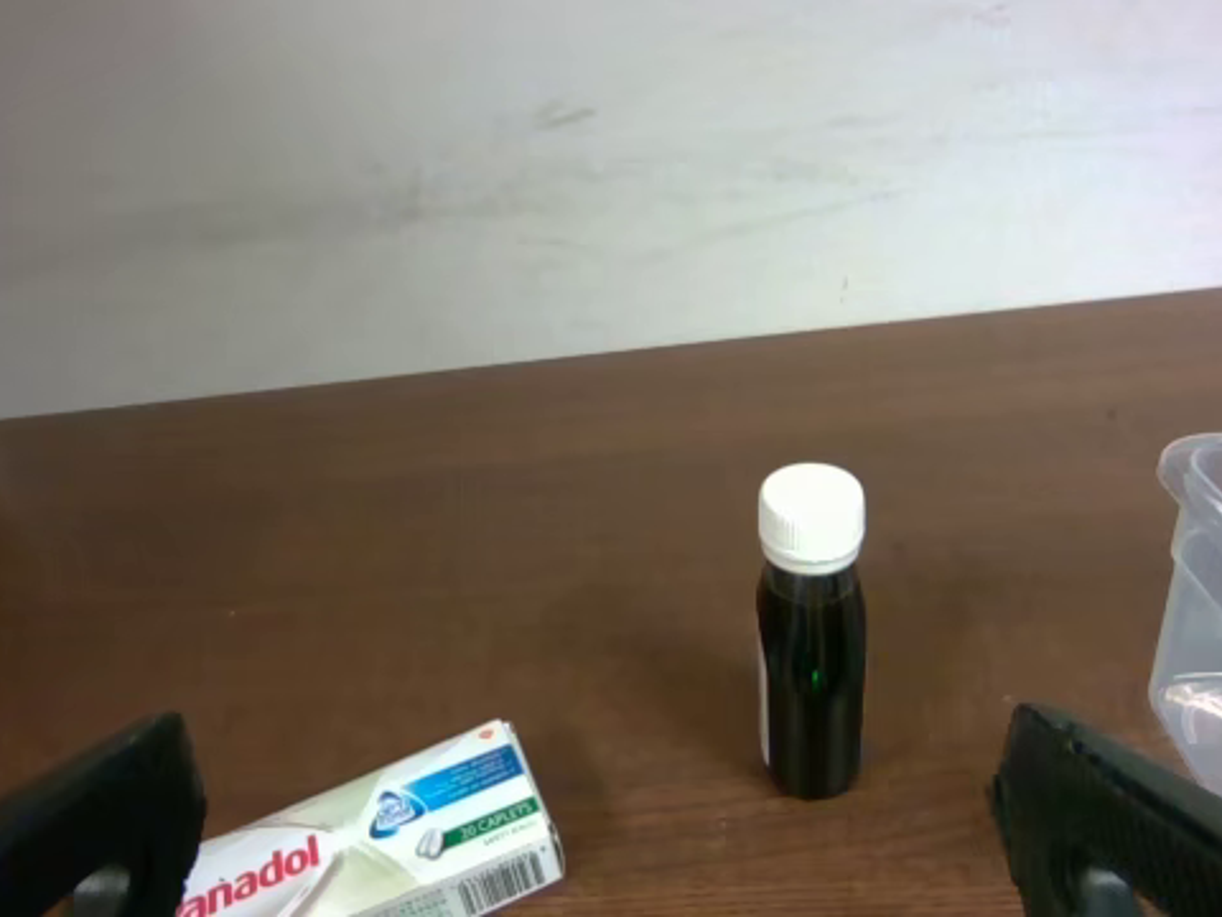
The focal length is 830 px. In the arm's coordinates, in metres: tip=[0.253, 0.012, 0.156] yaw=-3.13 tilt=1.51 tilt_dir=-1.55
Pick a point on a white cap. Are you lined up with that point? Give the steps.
White cap: pixel (813, 518)
Where the gripper would land if lowered straight down: below the image
Gap right in the image ~ 0.052 m
Gap up in the image ~ 0.128 m
Image right, in the arm's axes = (cos(yaw), sin(yaw)) = (cos(-3.13), sin(-3.13)) = (-1.000, -0.012)
Image up, in the arm's axes = (-sin(yaw), cos(yaw)) = (0.012, -1.000)
Move = gap right * image right + gap up * image up = 0.052 * (-1.000, -0.012) + 0.128 * (0.012, -1.000) = (-0.050, -0.129) m
Goal = tip + move = (0.253, 0.012) + (-0.050, -0.129) = (0.203, -0.117) m
Length of the move = sqrt((-0.050)**2 + (-0.129)**2) = 0.138 m
Lined up (within 0.02 m)? 0.138 >= 0.02, so no
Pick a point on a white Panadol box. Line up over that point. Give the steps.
White Panadol box: pixel (388, 836)
Where the gripper would land if lowered straight down: below the image
Gap right in the image ~ -0.084 m
Gap up in the image ~ 0.095 m
Image right, in the arm's axes = (cos(yaw), sin(yaw)) = (cos(-3.13), sin(-3.13)) = (-1.000, -0.012)
Image up, in the arm's axes = (-sin(yaw), cos(yaw)) = (0.012, -1.000)
Move = gap right * image right + gap up * image up = -0.084 * (-1.000, -0.012) + 0.095 * (0.012, -1.000) = (0.085, -0.094) m
Goal = tip + move = (0.253, 0.012) + (0.085, -0.094) = (0.338, -0.082) m
Length of the move = sqrt(0.085**2 + (-0.094)**2) = 0.127 m
Already lined up (within 0.02 m)? 0.127 >= 0.02, so no
